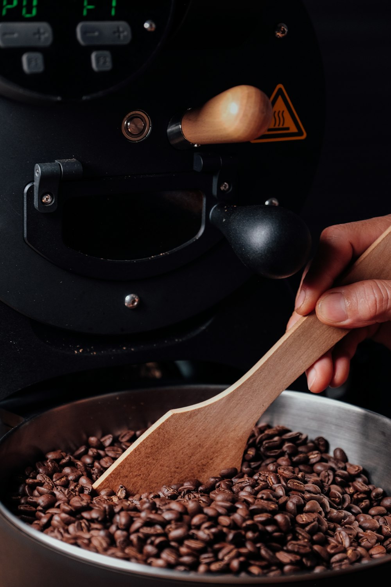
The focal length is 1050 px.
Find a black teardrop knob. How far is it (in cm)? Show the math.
Pixel: (265, 238)
Edges: (211, 211), (307, 259)
Size in pixels = sqrt((307 - 211)^2 + (259 - 211)^2) = 107 px
True size ≈ 7.2 cm
Depth = focal length * true size / size in pixels = 1050 * 7.2 / 107 = 70.7 cm
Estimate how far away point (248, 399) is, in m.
0.847
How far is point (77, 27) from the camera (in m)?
0.669
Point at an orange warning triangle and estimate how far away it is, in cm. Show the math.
Pixel: (282, 119)
Edges: (281, 84), (282, 140)
Size in pixels = sqrt((282 - 281)^2 + (140 - 84)^2) = 56 px
True size ≈ 4.5 cm
Depth = focal length * true size / size in pixels = 1050 * 4.5 / 56 = 84.4 cm
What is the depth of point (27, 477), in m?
0.818
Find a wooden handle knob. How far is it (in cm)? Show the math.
Pixel: (229, 117)
Edges: (182, 131), (270, 104)
Size in pixels = sqrt((270 - 182)^2 + (131 - 104)^2) = 92 px
True size ≈ 5.9 cm
Depth = focal length * true size / size in pixels = 1050 * 5.9 / 92 = 67.3 cm
